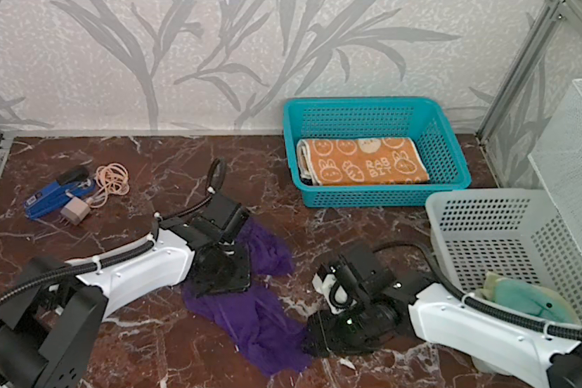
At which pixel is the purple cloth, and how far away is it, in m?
(257, 322), 0.902 m
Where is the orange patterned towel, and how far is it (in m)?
(325, 161), 1.140 m
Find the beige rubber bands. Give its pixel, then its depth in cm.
(112, 178), 114.7 cm
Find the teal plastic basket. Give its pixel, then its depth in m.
(422, 119), 1.195 m
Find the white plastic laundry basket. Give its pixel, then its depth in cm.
(464, 237), 106.4 cm
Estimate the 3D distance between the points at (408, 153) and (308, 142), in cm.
23.2
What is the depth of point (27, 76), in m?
1.16
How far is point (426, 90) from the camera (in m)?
1.21
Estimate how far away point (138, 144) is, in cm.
123.9
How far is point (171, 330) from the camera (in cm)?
93.8
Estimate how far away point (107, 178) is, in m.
1.14
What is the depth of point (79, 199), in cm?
109.5
